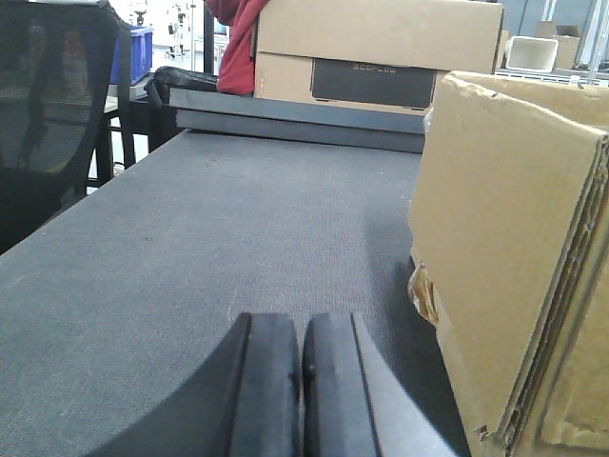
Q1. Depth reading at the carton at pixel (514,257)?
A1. Roughly 237 millimetres.

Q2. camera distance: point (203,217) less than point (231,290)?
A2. No.

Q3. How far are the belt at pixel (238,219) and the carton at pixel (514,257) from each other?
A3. Roughly 396 millimetres.

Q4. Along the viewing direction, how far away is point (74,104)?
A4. Roughly 1072 millimetres.

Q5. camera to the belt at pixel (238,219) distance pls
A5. Roughly 589 millimetres.

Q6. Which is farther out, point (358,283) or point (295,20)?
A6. Point (295,20).

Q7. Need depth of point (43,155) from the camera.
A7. Roughly 1089 millimetres.

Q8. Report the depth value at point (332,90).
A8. Roughly 1009 millimetres.

